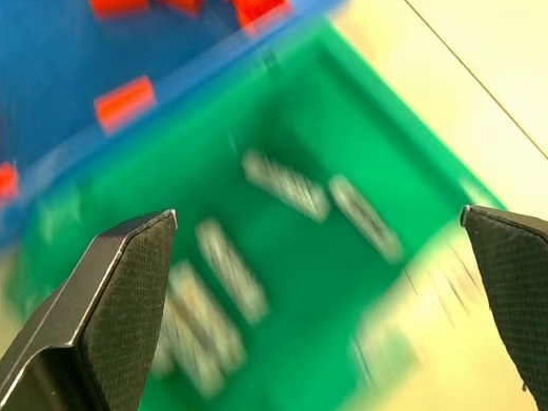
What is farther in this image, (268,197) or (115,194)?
(268,197)

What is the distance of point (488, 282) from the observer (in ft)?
0.308

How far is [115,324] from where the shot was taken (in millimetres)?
65

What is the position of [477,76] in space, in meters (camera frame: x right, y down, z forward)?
(0.130, -0.083, 0.267)

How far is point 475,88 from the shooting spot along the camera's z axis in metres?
0.264

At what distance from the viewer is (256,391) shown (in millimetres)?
185

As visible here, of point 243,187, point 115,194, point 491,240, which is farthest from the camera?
point 243,187

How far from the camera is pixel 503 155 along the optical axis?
0.253m

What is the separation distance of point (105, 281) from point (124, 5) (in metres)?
0.223

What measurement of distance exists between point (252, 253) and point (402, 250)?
0.247ft

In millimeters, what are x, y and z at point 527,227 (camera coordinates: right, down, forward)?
(48, 4, 80)

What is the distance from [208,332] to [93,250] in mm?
130

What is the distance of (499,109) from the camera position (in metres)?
0.263

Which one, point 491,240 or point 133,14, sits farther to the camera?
point 133,14

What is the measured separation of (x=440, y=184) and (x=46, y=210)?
0.150 metres

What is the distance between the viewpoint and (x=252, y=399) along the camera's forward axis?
7.20 inches

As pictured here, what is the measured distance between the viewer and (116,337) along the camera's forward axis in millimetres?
64

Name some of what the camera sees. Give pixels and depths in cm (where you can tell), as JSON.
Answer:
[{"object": "batteries", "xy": [230, 269], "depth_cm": 20.3}, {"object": "green bin", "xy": [346, 121]}]
